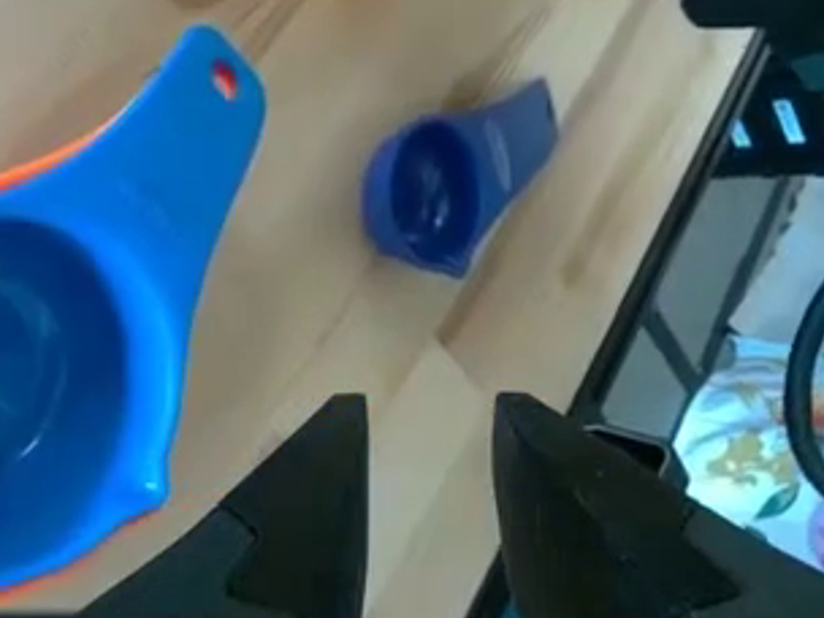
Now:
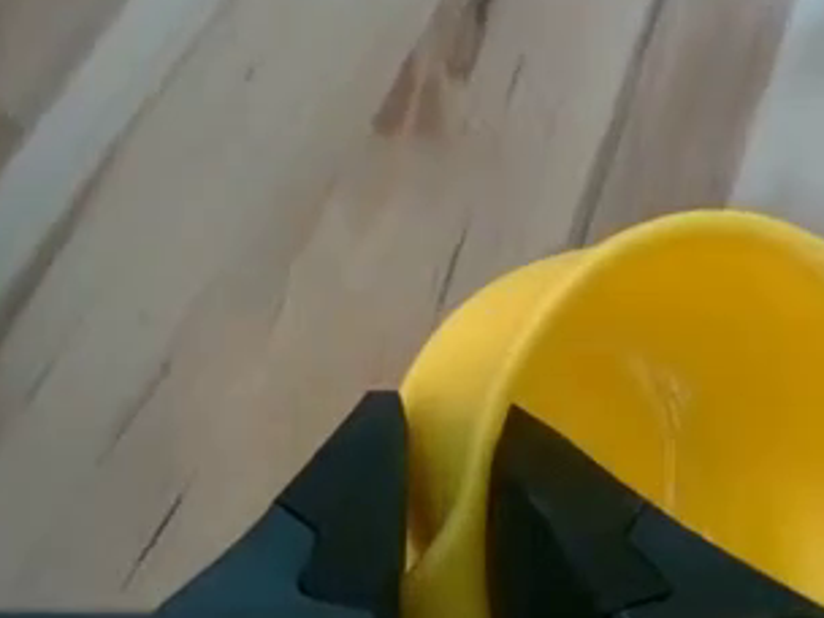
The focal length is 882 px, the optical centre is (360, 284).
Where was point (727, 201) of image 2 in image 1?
out of view
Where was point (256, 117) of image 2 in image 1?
out of view
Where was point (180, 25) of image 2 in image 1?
out of view
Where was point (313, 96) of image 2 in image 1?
out of view
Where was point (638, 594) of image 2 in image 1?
on the gripper
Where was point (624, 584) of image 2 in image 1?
on the gripper
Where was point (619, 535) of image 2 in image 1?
on the gripper
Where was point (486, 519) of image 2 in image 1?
on the gripper
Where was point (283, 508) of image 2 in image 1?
on the gripper
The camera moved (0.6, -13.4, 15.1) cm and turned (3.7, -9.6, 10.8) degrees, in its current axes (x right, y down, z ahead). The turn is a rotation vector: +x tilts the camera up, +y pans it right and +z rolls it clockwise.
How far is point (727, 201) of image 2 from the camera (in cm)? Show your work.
Match in image 1: out of view, so can't triangulate
Depth by eye: about 20.6 cm
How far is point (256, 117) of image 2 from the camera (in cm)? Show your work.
Match in image 1: out of view, so can't triangulate
Depth by eye: about 14.3 cm
